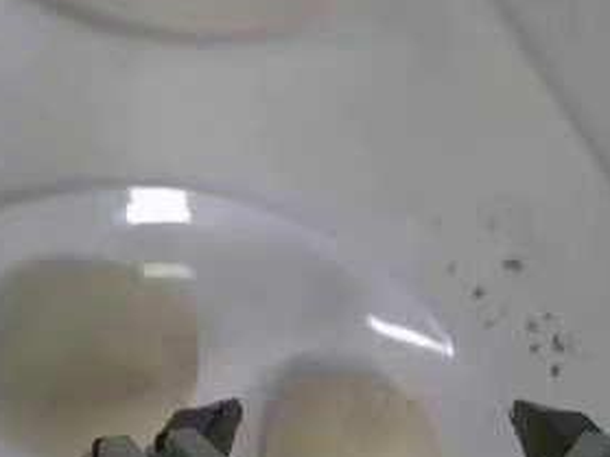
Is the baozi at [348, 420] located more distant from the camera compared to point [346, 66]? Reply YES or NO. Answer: NO.
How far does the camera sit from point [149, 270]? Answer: Around 0.312 meters.
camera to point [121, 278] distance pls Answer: Around 0.305 meters.
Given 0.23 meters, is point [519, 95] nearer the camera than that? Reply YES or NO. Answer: NO.
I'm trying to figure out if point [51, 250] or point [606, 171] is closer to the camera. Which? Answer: Point [51, 250].
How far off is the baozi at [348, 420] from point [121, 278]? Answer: Around 0.119 meters.
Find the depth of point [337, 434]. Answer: Around 0.320 meters.
